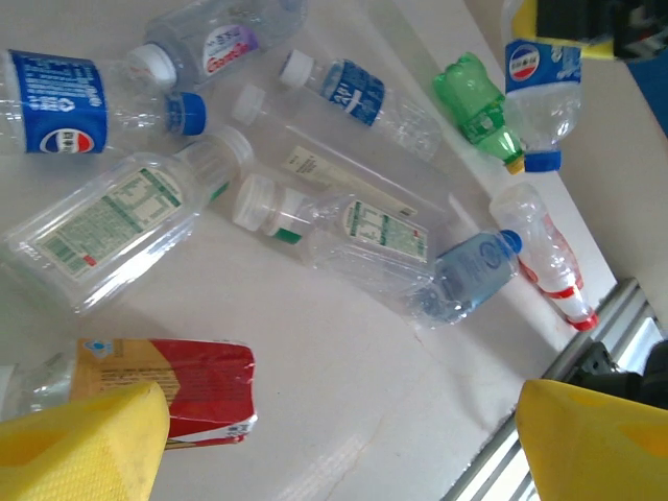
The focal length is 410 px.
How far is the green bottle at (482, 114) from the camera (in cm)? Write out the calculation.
Physical size ≈ 15.9 cm
Edges: (451, 64), (519, 172)
Size in pixels = √((519 - 451)² + (172 - 64)²) = 128 px
Depth = focal length · physical size / size in pixels = 410 · 15.9 / 128 = 50.9 cm
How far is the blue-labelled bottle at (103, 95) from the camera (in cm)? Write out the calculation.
Physical size ≈ 5.2 cm
Edges: (103, 63), (103, 150)
Size in pixels = 150 - 63 = 87 px
Depth = focal length · physical size / size in pixels = 410 · 5.2 / 87 = 24.5 cm
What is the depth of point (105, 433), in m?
0.072
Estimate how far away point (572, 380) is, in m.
0.476
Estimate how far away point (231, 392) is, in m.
0.220
